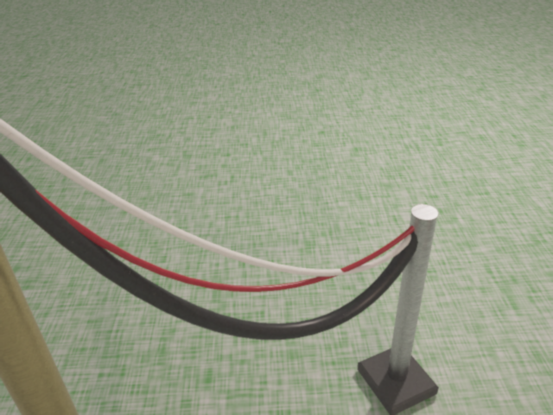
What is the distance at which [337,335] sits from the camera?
0.551 metres

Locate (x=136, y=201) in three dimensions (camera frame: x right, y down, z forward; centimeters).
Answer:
(-21.6, -0.9, 77.7)

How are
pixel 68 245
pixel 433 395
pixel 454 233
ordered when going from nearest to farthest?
pixel 68 245, pixel 433 395, pixel 454 233

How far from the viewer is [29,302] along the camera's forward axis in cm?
60.9

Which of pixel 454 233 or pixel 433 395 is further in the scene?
pixel 454 233

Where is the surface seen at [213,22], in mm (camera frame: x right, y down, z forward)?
(-198, -585, 1586)

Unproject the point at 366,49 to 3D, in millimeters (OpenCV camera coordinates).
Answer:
(237, -415, 1320)

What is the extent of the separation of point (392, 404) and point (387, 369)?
3.8 cm

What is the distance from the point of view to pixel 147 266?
0.956 ft

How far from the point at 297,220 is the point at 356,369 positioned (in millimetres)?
262

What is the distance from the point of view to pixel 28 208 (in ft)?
0.783

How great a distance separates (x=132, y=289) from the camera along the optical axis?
290 millimetres

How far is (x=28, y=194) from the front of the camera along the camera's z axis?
0.236 metres

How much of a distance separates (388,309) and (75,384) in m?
0.346

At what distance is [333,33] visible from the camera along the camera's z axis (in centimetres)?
144.7

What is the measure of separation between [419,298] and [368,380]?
0.402 ft

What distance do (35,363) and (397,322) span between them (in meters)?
0.291

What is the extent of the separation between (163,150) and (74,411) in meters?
0.632

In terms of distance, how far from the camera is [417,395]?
472 millimetres

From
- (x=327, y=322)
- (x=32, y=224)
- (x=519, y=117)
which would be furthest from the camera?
(x=519, y=117)

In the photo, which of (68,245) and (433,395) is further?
(433,395)

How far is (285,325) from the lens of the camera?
1.238ft
